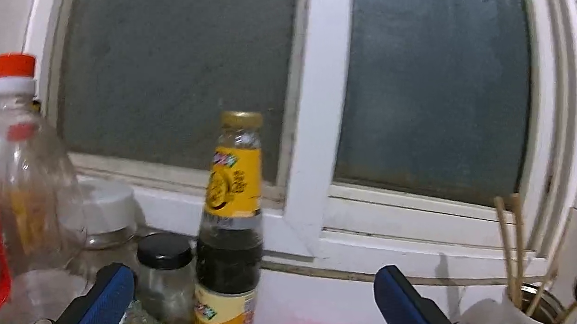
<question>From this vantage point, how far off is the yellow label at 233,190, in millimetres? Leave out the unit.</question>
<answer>213</answer>
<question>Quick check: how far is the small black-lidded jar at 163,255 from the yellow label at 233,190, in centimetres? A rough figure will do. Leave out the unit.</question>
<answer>9</answer>
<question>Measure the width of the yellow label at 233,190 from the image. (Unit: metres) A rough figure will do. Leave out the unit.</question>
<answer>0.04</answer>
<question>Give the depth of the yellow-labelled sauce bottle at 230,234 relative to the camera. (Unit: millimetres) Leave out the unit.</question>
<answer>218</answer>
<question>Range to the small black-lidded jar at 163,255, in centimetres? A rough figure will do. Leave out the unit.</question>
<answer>24</answer>
